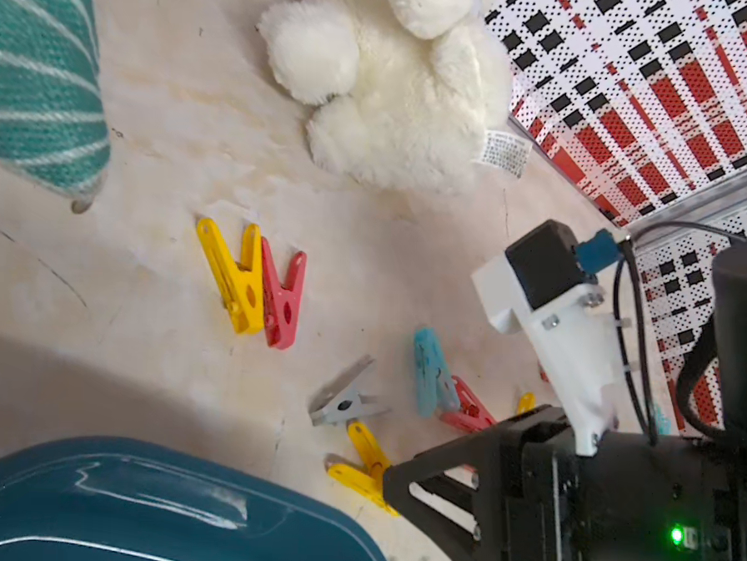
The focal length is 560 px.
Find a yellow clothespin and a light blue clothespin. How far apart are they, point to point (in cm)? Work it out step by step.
Yellow clothespin: at (240, 280), depth ~ 27.2 cm
Light blue clothespin: at (434, 381), depth ~ 36.7 cm
Gap in the image plane ~ 11.3 cm
Depth gap = 36.7 - 27.2 = 9.5 cm
Total distance = sqrt(gap in the image plane**2 + depth gap**2) = sqrt(11.3**2 + 9.5**2) = 14.8 cm
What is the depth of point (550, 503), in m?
0.21
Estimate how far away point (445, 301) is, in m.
0.42
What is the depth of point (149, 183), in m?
0.26
